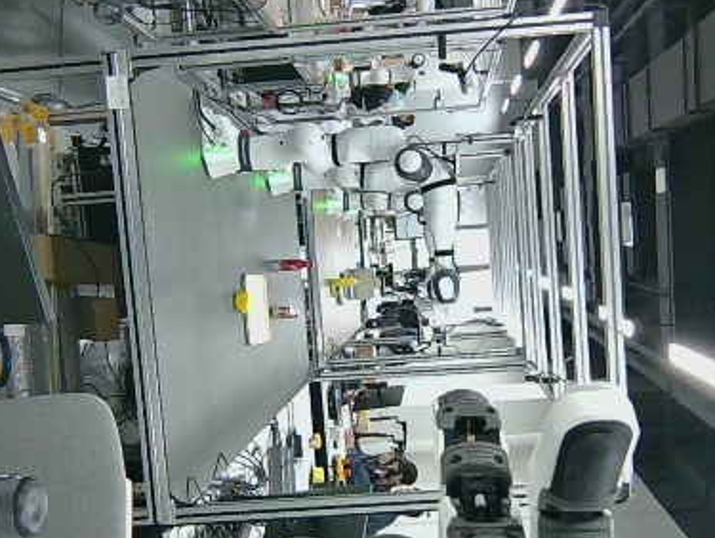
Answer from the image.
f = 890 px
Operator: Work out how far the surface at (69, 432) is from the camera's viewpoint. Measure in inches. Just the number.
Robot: 56.5
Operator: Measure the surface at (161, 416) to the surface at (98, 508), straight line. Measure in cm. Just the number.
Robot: 58.6
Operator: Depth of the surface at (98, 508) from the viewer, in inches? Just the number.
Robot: 55.7
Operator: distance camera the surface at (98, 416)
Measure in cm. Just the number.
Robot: 144.3
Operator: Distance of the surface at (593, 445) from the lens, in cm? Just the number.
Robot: 21.3
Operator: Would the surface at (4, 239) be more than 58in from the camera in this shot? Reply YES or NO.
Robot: NO.
